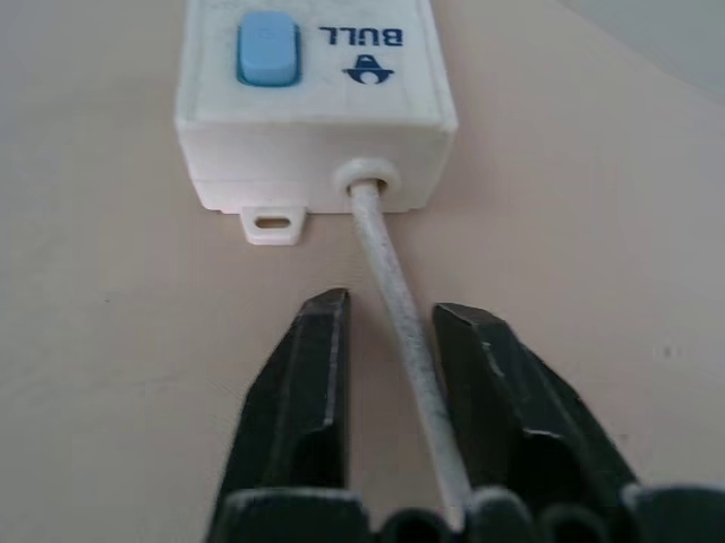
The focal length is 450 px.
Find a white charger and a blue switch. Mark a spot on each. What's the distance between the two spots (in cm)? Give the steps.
White charger: at (308, 98), depth ≈ 9.5 cm
Blue switch: at (267, 33), depth ≈ 9.9 cm
Gap across the image ≈ 1.9 cm
Depth gap = 9.9 - 9.5 = 0.4 cm
Distance = sqrt(gap across the image^2 + depth gap^2) = sqrt(1.9^2 + 0.4^2) = 1.9 cm
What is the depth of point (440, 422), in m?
0.084
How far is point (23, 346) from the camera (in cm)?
9.6
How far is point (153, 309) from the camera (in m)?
0.103
